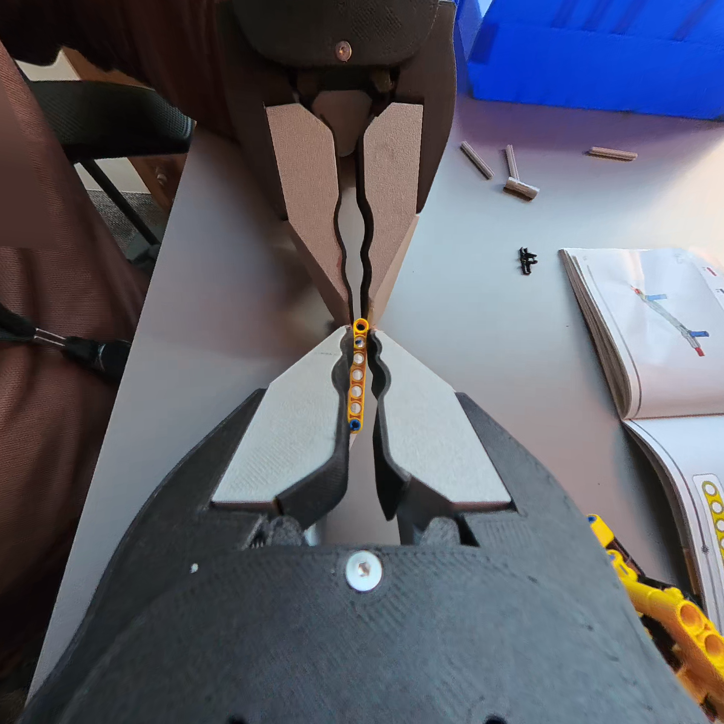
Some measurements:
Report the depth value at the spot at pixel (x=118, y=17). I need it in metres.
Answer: about 0.192 m
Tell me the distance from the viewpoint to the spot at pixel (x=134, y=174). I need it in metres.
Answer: about 1.077 m
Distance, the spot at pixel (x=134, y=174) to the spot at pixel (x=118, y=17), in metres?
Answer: about 1.187 m
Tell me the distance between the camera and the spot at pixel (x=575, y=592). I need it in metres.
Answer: about 0.051 m
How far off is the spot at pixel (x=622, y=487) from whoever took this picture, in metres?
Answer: about 0.163 m
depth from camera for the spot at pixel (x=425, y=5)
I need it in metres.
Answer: about 0.111 m
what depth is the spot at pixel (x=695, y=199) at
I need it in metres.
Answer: about 0.246 m
